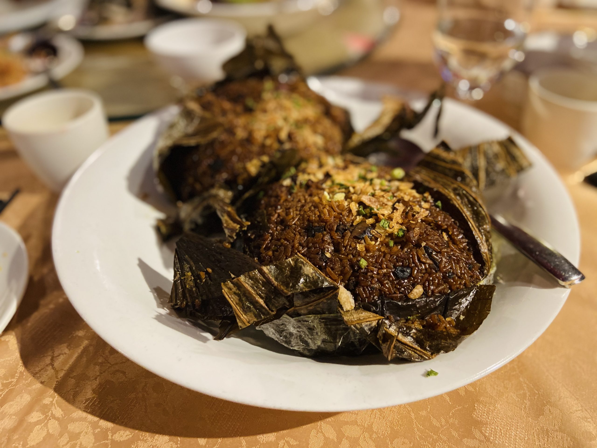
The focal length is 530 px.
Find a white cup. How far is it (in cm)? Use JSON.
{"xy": [196, 47], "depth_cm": 59.0}
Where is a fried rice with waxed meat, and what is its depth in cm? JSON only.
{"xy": [365, 233], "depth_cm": 30.5}
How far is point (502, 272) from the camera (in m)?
0.331
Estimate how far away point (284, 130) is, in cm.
40.8
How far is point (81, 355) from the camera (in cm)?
31.5
